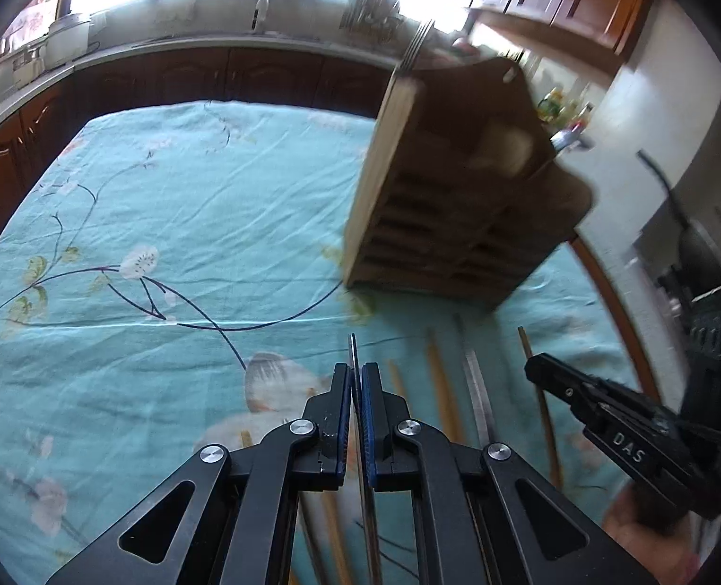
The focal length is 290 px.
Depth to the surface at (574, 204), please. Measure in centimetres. 15.6 centimetres
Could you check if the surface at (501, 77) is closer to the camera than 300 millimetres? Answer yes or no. yes
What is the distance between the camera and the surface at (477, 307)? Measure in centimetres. 23.6 centimetres
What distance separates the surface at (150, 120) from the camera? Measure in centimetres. 27.6 centimetres
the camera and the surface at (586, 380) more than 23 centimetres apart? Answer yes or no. no
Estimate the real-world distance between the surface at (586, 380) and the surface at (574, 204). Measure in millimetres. 118 millimetres
